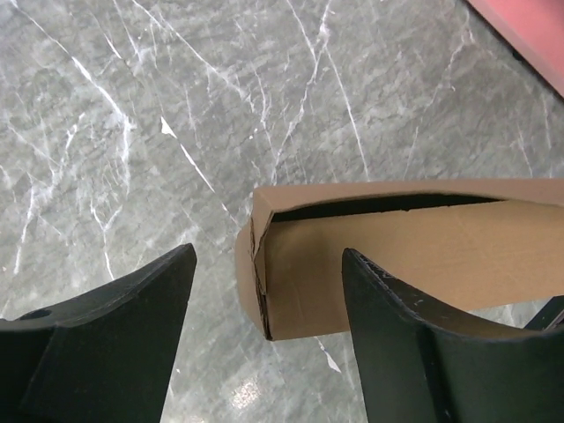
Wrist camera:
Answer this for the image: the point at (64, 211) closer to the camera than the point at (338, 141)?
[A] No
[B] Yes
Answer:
[B]
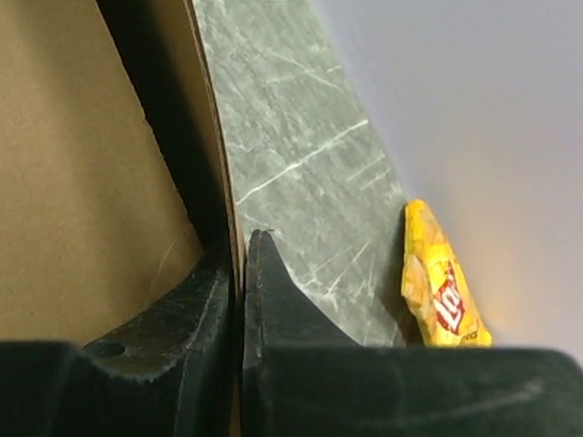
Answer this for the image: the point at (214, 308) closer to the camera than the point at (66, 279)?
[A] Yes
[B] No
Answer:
[A]
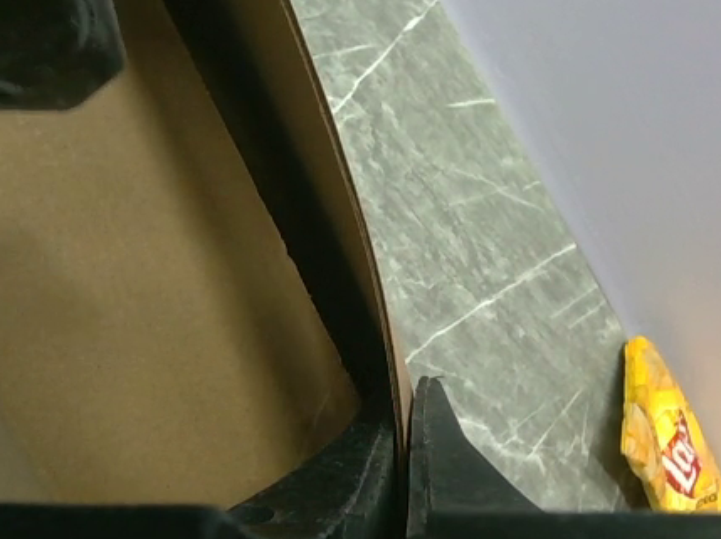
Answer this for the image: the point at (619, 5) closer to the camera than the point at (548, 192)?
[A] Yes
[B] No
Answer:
[A]
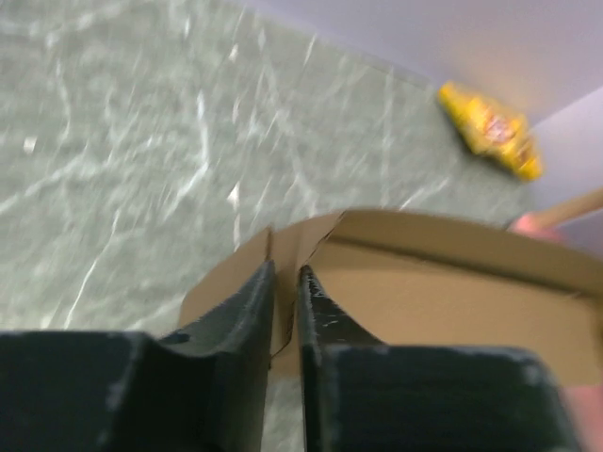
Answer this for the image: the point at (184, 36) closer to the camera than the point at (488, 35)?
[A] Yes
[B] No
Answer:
[A]
